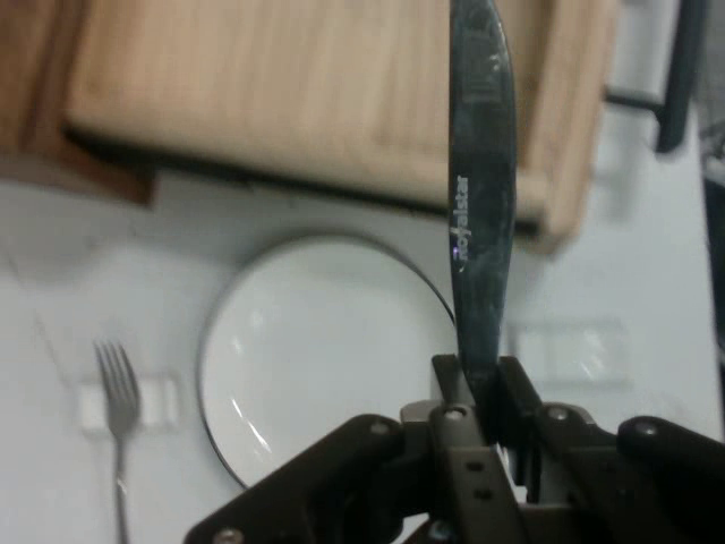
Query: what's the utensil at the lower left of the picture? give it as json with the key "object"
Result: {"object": "fork"}
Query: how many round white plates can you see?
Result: just one
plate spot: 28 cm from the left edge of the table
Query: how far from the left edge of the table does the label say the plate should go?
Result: the label says it should go 28 cm from the left edge.
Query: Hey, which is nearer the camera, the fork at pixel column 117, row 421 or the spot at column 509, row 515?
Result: The spot at column 509, row 515 is closest.
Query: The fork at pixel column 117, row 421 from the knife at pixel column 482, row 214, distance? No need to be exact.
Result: ~39 cm
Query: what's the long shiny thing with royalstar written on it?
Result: it's a metal table knife.
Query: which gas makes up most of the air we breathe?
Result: nitrogen
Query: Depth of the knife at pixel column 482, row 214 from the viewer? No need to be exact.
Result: I'd say 17 cm.
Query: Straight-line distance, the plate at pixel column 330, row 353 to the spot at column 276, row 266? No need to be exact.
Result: The distance is about 7 cm.
